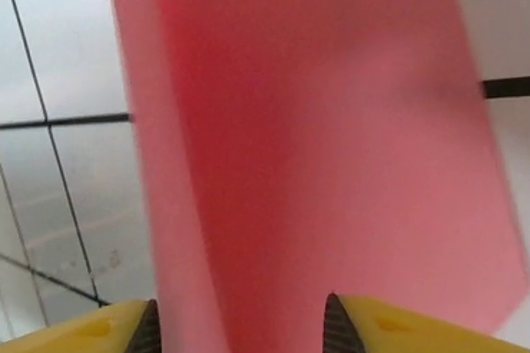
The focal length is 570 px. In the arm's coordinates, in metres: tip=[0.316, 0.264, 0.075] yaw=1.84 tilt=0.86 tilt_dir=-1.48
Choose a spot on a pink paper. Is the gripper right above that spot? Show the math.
Pink paper: at (321, 161)
Where the gripper would land: (440, 204)
Error right in the image ≈ -0.035 m
Error up in the image ≈ 0.000 m
Image right, in the arm's axes = (cos(yaw), sin(yaw)) = (cos(1.84), sin(1.84)) = (-0.266, 0.964)
Image up, in the arm's axes = (-sin(yaw), cos(yaw)) = (-0.964, -0.266)
Move = error right × image right + error up × image up = -0.035 × (-0.266, 0.964) + 0.000 × (-0.964, -0.266) = (0.009, -0.034) m
Goal = tip + move = (0.316, 0.264) + (0.009, -0.034) = (0.325, 0.230) m
Length of the move = √(0.009² + (-0.034)²) = 0.035 m
Lined up (within 0.02 m)? 0.035 ≥ 0.02, so no
